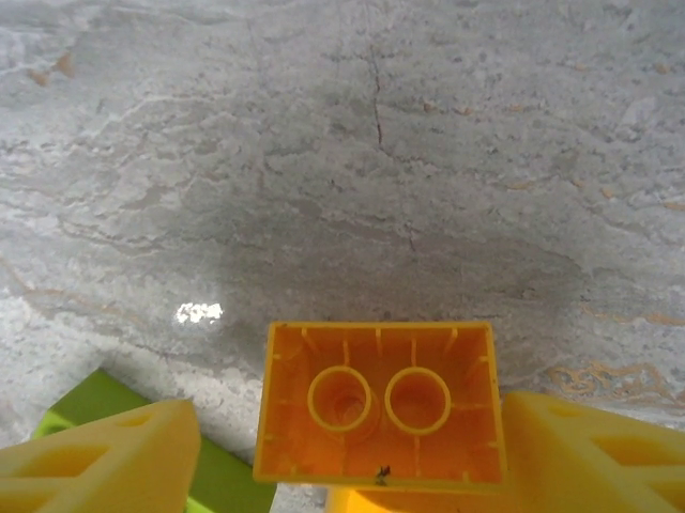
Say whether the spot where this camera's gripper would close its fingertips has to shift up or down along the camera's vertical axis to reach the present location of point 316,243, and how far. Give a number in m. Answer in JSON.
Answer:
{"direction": "up", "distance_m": 0.039}

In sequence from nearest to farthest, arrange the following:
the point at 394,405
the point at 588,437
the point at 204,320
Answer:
the point at 588,437
the point at 394,405
the point at 204,320

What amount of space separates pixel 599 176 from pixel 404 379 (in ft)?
0.203

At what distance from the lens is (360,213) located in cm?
9.9

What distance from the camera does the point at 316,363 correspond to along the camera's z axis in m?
0.099

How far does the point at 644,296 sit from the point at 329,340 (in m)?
0.075

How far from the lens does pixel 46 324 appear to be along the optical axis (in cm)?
11.7

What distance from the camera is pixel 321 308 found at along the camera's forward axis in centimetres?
10.7

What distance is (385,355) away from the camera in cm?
10.0

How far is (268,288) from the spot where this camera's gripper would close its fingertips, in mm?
37

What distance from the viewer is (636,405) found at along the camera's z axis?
0.106 meters

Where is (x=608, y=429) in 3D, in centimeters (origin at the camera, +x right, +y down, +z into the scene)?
(4.6, 3.0, 7.1)

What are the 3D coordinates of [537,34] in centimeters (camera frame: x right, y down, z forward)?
(4.0, -4.6, 8.5)

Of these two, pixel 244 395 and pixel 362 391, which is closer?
pixel 362 391

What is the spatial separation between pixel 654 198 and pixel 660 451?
54 millimetres

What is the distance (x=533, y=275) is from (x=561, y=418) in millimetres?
35

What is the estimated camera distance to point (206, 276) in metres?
0.108

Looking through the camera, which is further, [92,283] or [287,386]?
[92,283]

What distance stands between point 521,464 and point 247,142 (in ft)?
0.300

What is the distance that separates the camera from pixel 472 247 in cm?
9.9

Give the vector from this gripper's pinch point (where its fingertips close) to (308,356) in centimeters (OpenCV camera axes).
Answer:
(-0.9, -1.2, 0.4)

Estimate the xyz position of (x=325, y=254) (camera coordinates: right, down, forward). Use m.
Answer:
(-0.004, -0.001, 0.103)

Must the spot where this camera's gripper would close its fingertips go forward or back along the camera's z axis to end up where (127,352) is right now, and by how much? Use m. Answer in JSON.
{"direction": "forward", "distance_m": 0.024}

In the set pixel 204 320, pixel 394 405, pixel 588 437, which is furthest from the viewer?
pixel 204 320

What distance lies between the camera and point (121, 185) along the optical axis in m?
0.103

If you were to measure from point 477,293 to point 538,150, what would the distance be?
36mm
